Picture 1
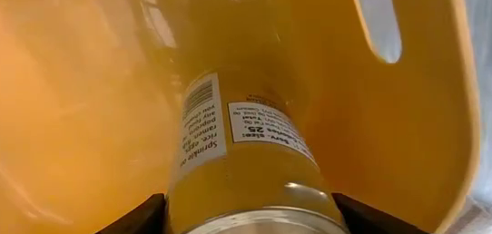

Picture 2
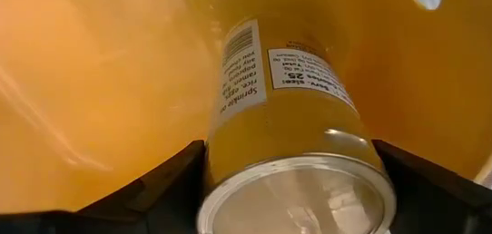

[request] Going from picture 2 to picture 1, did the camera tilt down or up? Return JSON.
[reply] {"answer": "up"}
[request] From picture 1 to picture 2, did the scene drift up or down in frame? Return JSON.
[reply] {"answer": "up"}
